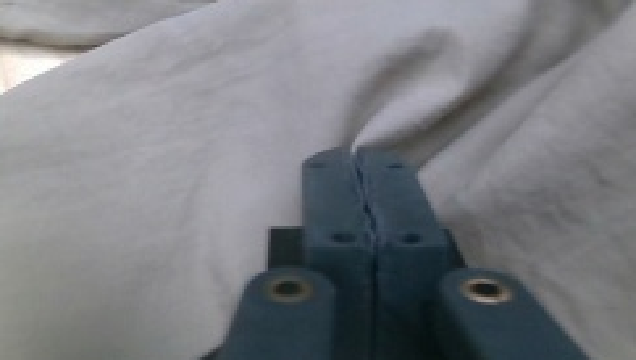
need distance the spot at 24,316 to the spot at 603,324
(in inches) Answer: 4.5 inches
Ranking the spot at 156,14 and the spot at 30,250 by distance from the camera, which comes out farther? Answer: the spot at 156,14
So how far away from us is the spot at 484,174 in this picture? (in inches) Answer: 5.1 inches
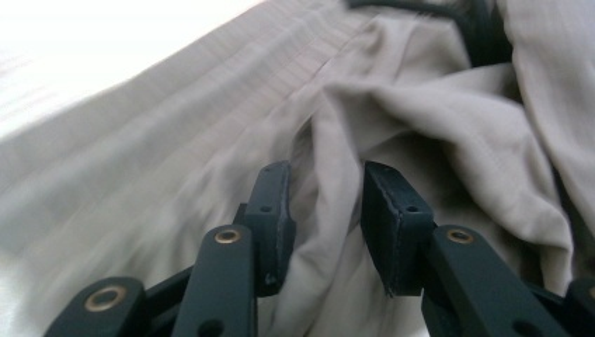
need distance the spot at 108,159 to the spot at 118,20
(in inches) Answer: 3.3 inches
So how far away from us is the spot at 226,80 in this picture? (in inches) Answer: 5.1 inches
